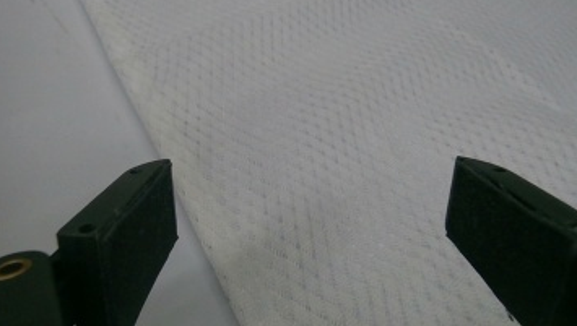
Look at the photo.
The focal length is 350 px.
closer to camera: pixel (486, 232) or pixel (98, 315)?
pixel (98, 315)

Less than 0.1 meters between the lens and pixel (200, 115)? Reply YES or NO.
NO.

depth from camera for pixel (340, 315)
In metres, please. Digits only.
0.128

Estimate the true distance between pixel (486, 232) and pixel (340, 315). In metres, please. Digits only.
0.063

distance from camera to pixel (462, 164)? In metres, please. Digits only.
0.095

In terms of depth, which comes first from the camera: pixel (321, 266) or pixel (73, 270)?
pixel (73, 270)

